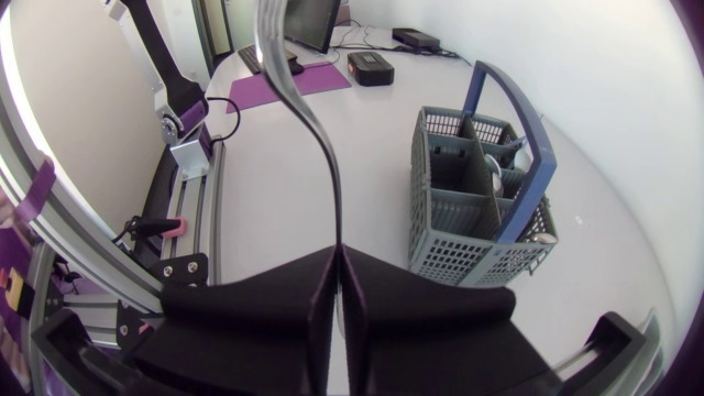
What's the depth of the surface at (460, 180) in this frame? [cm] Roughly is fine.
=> Around 34 centimeters.
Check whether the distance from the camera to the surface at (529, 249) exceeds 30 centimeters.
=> No.
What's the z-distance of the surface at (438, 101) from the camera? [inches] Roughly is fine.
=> Around 23 inches.
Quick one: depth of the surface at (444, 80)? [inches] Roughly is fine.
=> Around 27 inches.
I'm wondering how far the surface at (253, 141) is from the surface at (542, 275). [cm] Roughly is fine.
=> Around 58 centimeters.
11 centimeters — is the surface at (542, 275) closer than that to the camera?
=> No.
